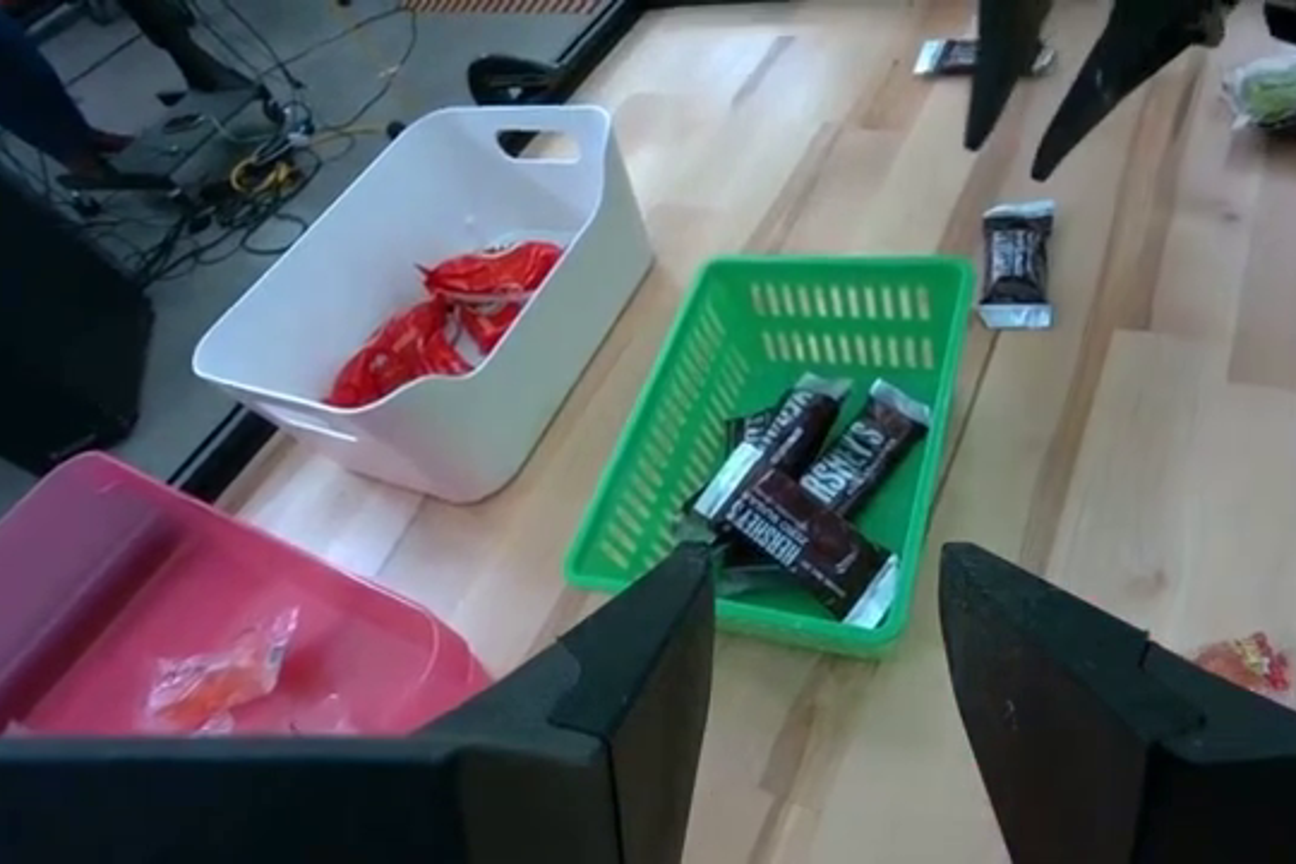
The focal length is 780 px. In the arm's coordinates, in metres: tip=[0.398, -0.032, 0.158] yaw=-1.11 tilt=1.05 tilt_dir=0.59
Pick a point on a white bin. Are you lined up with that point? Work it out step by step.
White bin: at (445, 200)
Spot straight below the gripper: (912, 838)
Error right in the picture ≈ -0.222 m
Error up in the picture ≈ 0.335 m
Picture right, in the arm's axes = (cos(yaw), sin(yaw)) = (cos(-1.11), sin(-1.11)) = (0.445, -0.896)
Picture up, in the arm's axes = (-sin(yaw), cos(yaw)) = (0.896, 0.445)
Move = error right × picture right + error up × picture up = -0.222 × (0.445, -0.896) + 0.335 × (0.896, 0.445) = (0.201, 0.348) m
Target = tip + move = (0.398, -0.032) + (0.201, 0.348) = (0.599, 0.316) m
Length of the move = √(0.201² + 0.348²) = 0.402 m
Lined up (within 0.02 m)? 0.402 ≥ 0.02, so no
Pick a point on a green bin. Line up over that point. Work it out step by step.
Green bin: at (855, 320)
Spot straight below the gripper: (912, 838)
Error right in the picture ≈ 0.002 m
Error up in the picture ≈ 0.186 m
Picture right, in the arm's axes = (cos(yaw), sin(yaw)) = (cos(-1.11), sin(-1.11)) = (0.445, -0.896)
Picture up, in the arm's axes = (-sin(yaw), cos(yaw)) = (0.896, 0.445)
Move = error right × picture right + error up × picture up = 0.002 × (0.445, -0.896) + 0.186 × (0.896, 0.445) = (0.168, 0.081) m
Target = tip + move = (0.398, -0.032) + (0.168, 0.081) = (0.566, 0.049) m
Length of the move = √(0.168² + 0.081²) = 0.187 m
Lined up before moving (within 0.02 m)? 0.187 ≥ 0.02, so no
